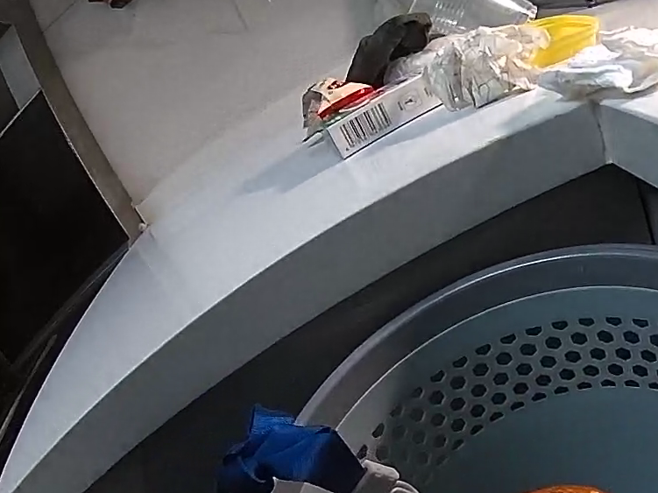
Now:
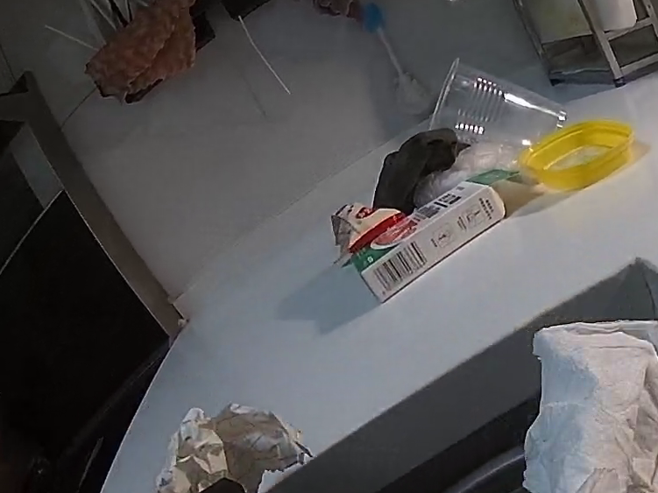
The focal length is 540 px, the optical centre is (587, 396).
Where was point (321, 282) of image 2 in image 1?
[284, 164]
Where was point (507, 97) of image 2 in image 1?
out of view
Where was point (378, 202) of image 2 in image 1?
[351, 78]
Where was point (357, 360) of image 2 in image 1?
[314, 200]
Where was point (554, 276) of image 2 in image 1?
[511, 118]
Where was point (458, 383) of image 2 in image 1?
[410, 202]
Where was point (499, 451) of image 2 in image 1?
[444, 286]
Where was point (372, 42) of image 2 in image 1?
out of view
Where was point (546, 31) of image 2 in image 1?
out of view
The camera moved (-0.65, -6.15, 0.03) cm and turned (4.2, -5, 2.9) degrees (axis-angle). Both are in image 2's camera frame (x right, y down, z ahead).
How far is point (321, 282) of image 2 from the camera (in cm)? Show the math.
Same point in image 1: (284, 164)
Lens distortion: too large to triangulate
Depth by eye ≈ 41.8 cm
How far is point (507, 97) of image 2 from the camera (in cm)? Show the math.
Same point in image 1: out of view, so can't triangulate
Depth by eye ≈ 35.2 cm
